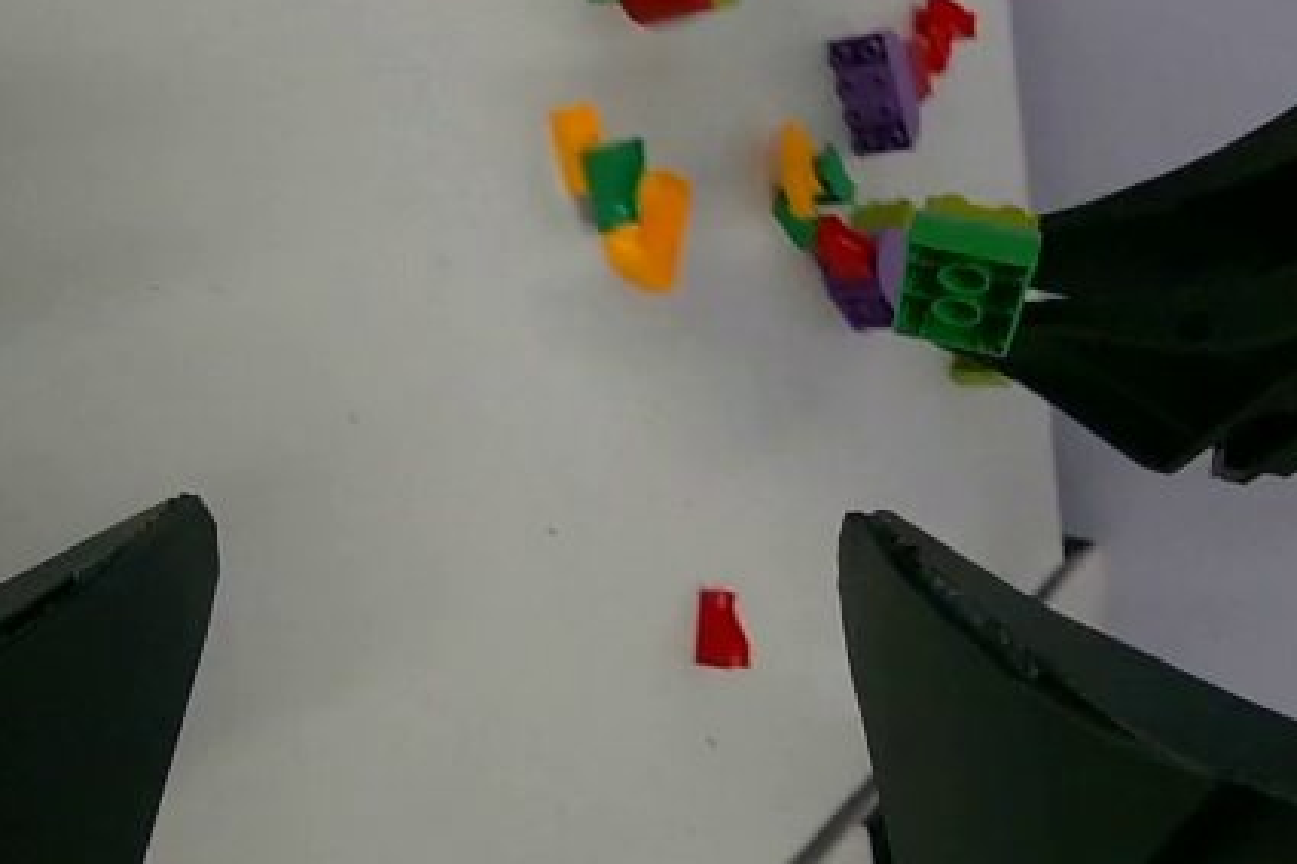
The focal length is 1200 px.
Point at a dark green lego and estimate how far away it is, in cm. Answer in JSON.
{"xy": [617, 163], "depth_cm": 43.6}
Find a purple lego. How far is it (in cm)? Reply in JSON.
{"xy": [874, 87], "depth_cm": 59.5}
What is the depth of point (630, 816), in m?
0.479
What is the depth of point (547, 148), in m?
0.440
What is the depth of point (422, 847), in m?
0.394
